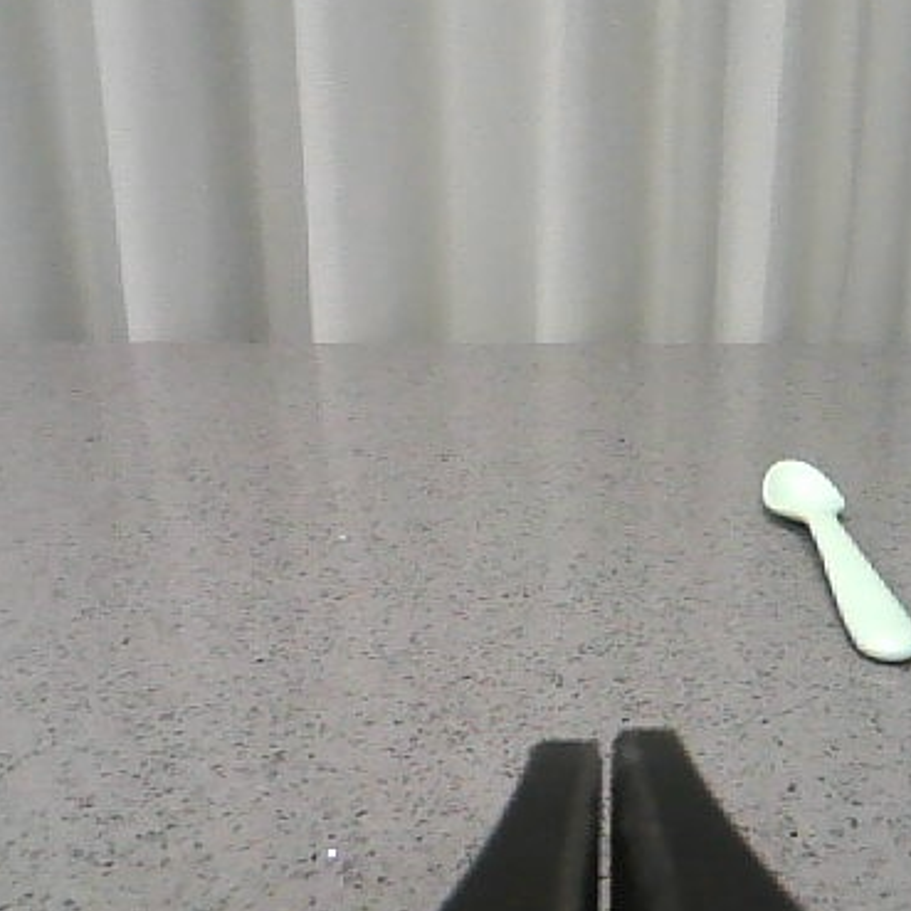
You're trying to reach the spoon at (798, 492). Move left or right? right
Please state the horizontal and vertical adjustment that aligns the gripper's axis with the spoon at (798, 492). 3.5 inches right, then 4.3 inches down
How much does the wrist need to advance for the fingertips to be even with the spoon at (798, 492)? around 14.8 inches
